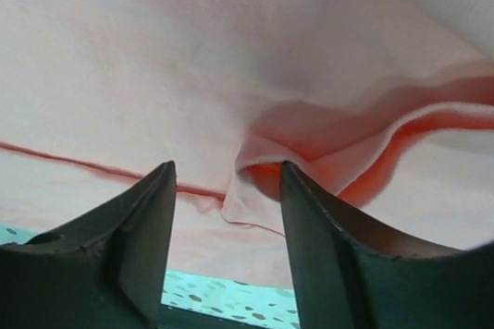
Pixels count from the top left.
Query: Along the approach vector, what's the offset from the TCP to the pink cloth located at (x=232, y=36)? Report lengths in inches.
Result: 1.3 in
